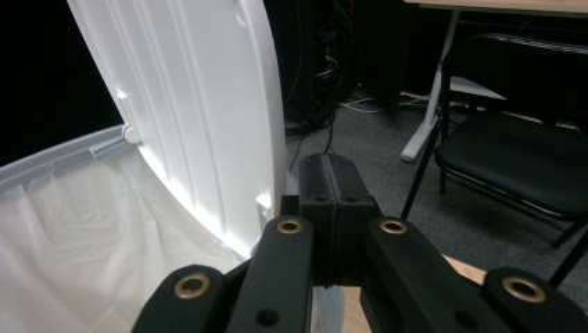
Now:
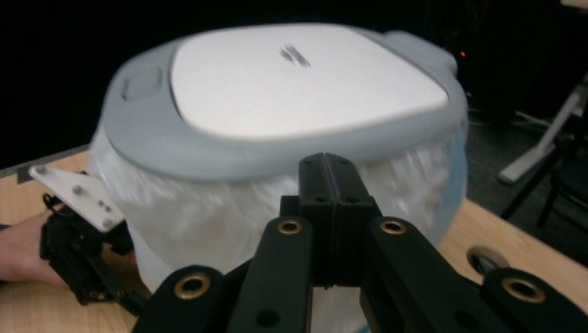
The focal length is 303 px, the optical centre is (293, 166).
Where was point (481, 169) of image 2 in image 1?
[386, 154]
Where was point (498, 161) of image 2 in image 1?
[398, 143]
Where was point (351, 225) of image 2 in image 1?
on the gripper
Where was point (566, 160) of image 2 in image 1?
[442, 138]
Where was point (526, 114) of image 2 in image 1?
[410, 93]
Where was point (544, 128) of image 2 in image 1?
[427, 103]
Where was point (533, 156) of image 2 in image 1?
[423, 130]
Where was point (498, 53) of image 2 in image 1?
[373, 46]
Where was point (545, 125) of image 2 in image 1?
[427, 100]
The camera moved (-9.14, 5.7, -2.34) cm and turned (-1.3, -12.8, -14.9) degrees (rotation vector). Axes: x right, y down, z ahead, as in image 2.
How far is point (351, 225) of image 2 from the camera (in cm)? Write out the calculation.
Match in image 1: it moves with the camera, so can't triangulate
Estimated depth ~ 7.9 cm
